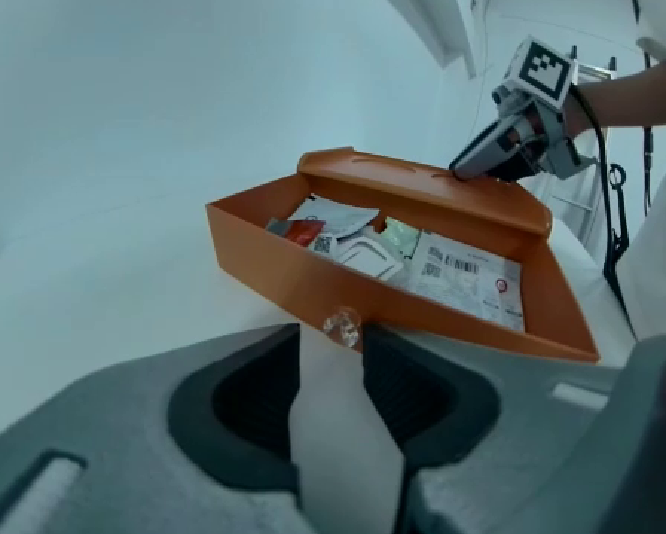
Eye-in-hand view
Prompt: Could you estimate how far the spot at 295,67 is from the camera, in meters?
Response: Around 0.331 meters.

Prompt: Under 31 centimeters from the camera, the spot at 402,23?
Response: No

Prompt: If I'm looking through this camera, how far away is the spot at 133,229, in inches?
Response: The camera is 8.0 inches from the spot at 133,229.

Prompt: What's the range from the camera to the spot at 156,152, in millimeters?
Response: Estimated at 243 millimeters.

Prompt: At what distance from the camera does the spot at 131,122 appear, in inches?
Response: Somewhere near 7.6 inches.

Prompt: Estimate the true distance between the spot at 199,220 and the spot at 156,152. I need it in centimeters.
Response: That's roughly 13.6 centimeters.

